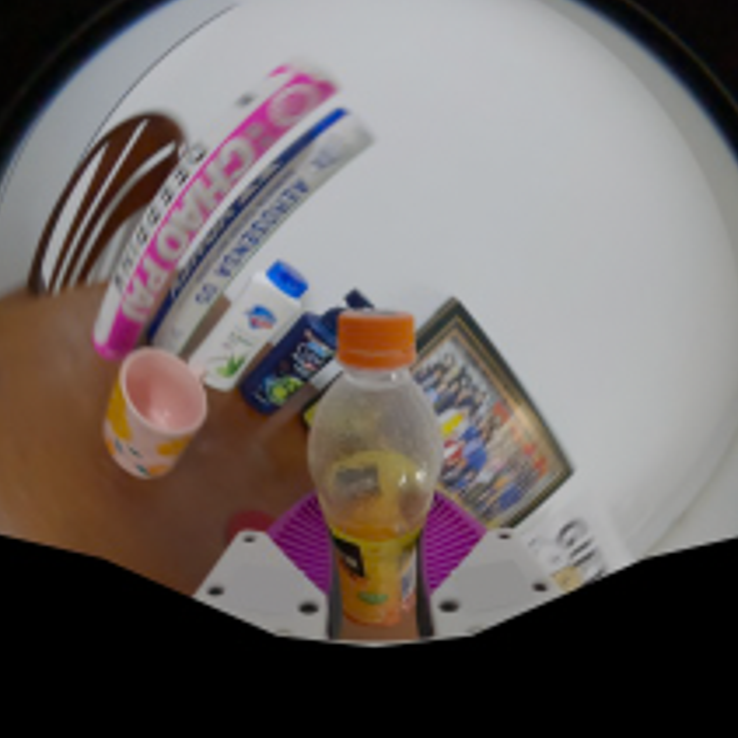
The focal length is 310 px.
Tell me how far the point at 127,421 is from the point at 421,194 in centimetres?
60.2

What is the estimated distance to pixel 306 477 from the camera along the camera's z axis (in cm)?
45.1

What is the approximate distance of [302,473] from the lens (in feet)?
1.48

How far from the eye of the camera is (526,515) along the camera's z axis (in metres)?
0.73

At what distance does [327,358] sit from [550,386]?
56.4cm

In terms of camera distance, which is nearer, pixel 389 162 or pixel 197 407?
pixel 197 407

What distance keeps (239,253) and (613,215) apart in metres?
0.81

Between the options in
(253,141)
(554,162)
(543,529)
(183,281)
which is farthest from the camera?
(543,529)

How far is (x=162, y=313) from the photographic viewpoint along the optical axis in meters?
0.34

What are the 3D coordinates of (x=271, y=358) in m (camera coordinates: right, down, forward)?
(-0.144, -0.015, 0.434)

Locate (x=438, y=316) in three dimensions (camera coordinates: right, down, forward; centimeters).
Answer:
(13.2, -9.9, 56.3)

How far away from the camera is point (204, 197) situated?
21.4 centimetres

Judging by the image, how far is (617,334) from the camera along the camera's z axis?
601 mm

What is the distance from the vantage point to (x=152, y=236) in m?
0.22

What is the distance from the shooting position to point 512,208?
0.53 m

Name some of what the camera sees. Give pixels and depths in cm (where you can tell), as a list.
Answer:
- dark printed box [494, 407]: 62.9 cm
- brown table [54, 435]
- clear bottle [372, 470]
- blue-capped bottle [278, 330]

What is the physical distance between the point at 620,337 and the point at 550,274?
0.30 m

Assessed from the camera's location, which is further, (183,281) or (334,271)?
(334,271)
